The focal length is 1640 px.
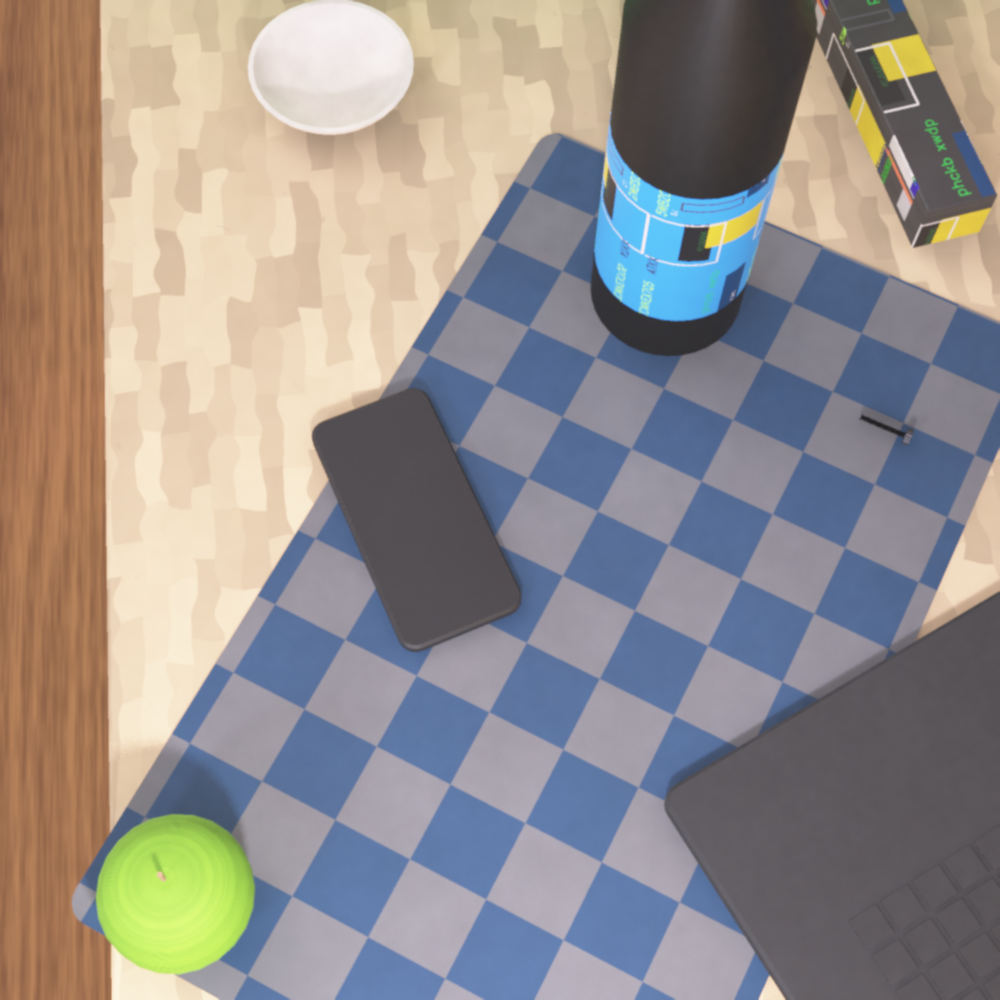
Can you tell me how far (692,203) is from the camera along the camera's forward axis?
0.80 m

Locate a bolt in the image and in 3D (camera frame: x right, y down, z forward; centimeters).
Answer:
(888, 428), at (21.6, -4.0, 91.2)

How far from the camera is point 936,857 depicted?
2.656 feet

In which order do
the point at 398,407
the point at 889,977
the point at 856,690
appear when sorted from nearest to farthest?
the point at 889,977
the point at 856,690
the point at 398,407

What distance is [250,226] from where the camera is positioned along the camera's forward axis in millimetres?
970

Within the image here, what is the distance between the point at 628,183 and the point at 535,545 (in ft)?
0.66

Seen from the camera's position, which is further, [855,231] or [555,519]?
[855,231]

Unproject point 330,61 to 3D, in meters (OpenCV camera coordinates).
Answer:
(-0.105, -0.271, 1.015)

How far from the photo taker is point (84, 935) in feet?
5.09

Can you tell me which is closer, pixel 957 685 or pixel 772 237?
pixel 957 685

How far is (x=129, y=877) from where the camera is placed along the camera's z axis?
0.75m

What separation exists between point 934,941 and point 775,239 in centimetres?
40.9

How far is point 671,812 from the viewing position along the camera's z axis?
818 mm

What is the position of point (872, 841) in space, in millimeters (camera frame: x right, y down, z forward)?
(184, 169, 812)

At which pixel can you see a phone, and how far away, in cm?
(416,520), 88.4 cm

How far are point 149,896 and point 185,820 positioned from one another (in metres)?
0.04

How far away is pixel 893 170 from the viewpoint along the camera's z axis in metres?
0.97

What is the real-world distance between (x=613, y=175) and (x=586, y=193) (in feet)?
0.52

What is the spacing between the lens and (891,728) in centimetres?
83.6
